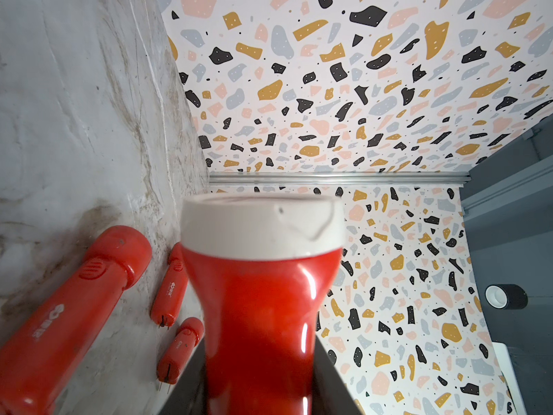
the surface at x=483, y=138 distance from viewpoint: 0.77 m
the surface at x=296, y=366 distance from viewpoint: 0.06 m
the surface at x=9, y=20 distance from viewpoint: 0.12 m
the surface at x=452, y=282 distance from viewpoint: 0.85 m
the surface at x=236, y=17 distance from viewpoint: 0.40 m
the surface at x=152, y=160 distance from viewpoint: 0.31 m
